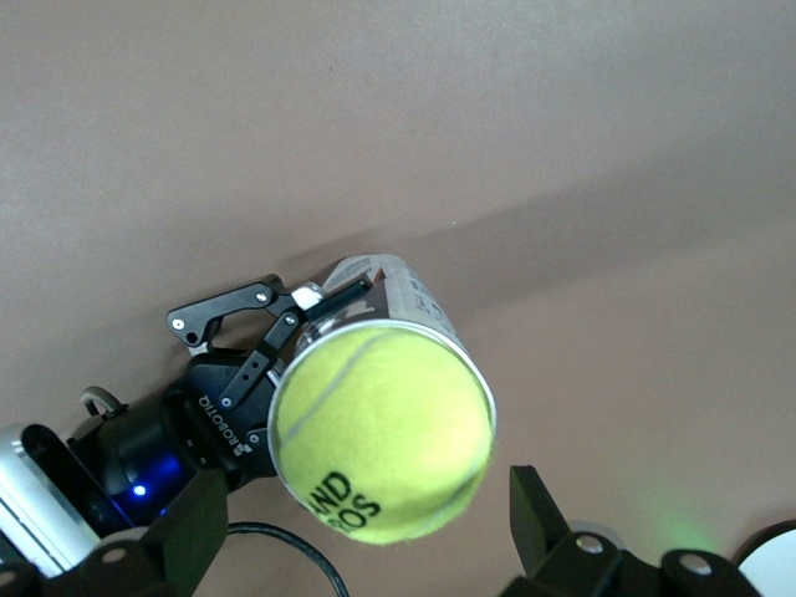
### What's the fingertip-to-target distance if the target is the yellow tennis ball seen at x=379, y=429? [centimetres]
1.6 centimetres

